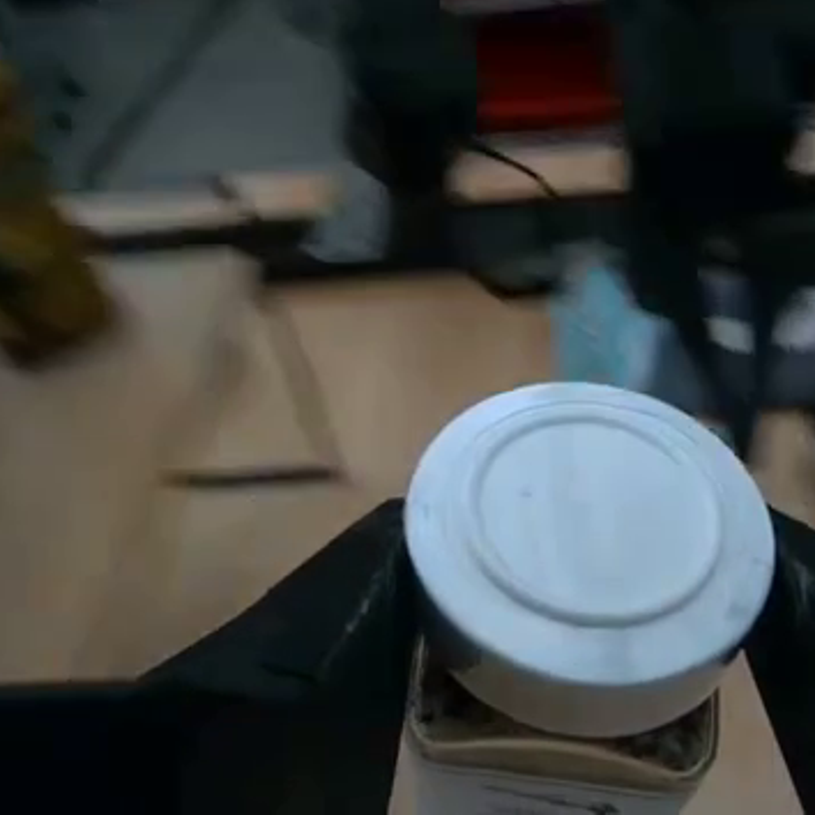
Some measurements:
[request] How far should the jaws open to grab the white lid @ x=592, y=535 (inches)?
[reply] about 1.7 inches
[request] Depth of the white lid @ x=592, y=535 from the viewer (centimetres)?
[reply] about 8.6 centimetres
